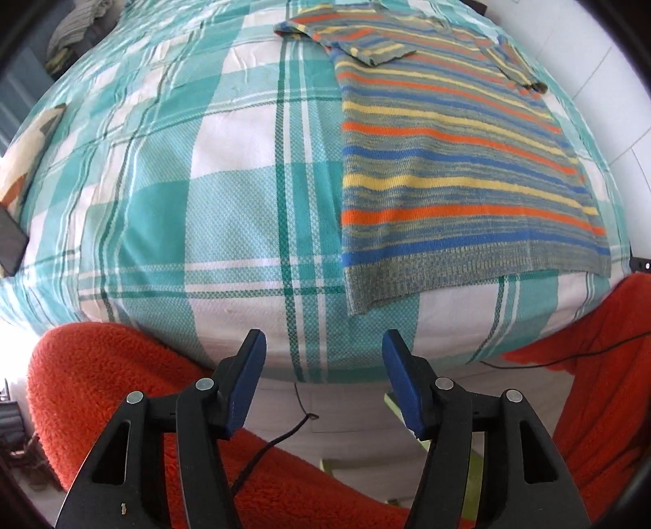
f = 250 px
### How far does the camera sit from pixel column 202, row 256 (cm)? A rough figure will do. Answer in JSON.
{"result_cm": 17}

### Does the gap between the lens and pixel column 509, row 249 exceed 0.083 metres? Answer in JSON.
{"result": true}

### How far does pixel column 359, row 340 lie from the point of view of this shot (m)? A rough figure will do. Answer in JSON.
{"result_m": 0.18}

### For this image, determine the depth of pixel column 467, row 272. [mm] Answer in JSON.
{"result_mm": 167}

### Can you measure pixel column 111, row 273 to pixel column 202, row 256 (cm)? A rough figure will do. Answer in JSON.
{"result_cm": 10}

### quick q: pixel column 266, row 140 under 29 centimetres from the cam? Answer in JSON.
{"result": true}

